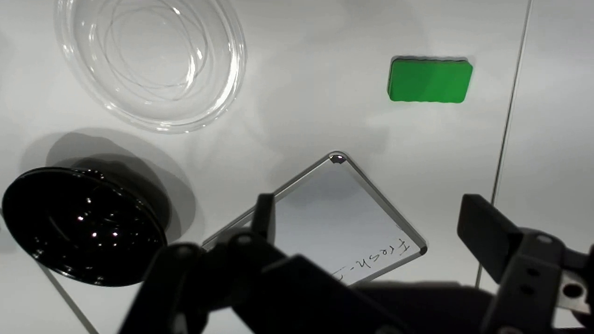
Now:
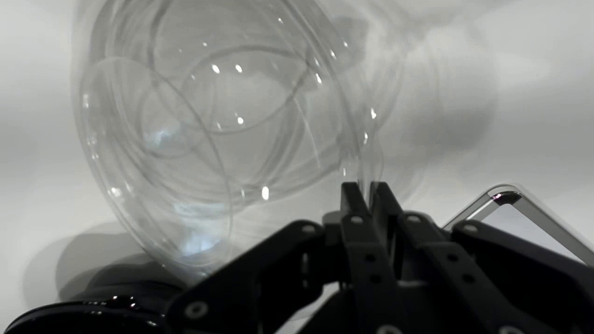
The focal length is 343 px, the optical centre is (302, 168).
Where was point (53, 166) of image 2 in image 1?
[63, 83]
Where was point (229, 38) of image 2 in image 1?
[184, 31]
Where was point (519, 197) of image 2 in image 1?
[345, 160]
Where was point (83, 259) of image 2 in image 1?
[69, 149]
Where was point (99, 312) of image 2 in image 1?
[78, 175]
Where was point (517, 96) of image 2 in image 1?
[343, 99]
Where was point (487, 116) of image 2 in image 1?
[327, 107]
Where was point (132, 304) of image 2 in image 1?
[102, 177]
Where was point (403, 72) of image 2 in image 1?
[281, 72]
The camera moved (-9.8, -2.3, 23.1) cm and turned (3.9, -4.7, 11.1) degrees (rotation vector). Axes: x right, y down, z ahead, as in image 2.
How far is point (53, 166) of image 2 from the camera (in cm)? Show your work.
Match in image 1: (63, 83)
Lens distortion: small
Without the rotation = (63, 83) rotated by (-3.9, 4.7, -11.1) degrees = (96, 153)
Disparity in x = 96 − 53 = 43 px
Pixels from centre = 96 − 302 = -206 px
Depth = (focal length × move right − pixels from centre × move ahead) ÷ disparity = (343 × (-9.8) − (-206) × 23.1) ÷ 43 = (-3361.4 − (-4758.6)) ÷ 43 = 1397.2 ÷ 43 = 32.5 cm
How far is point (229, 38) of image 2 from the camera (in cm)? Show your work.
Match in image 1: (184, 31)
Lens distortion: small
Without the rotation = (184, 31) rotated by (-3.9, 4.7, -11.1) degrees = (196, 82)
Disparity in y = 82 − 38 = 44 px
Pixels from centre = 82 − 168 = -86 px
Depth = (focal length × move down − pixels from centre × move ahead) ÷ disparity = (343 × (-2.3) − (-86) × 23.1) ÷ 44 = (-788.9 − (-1986.6)) ÷ 44 = 1197.7 ÷ 44 = 27.2 cm
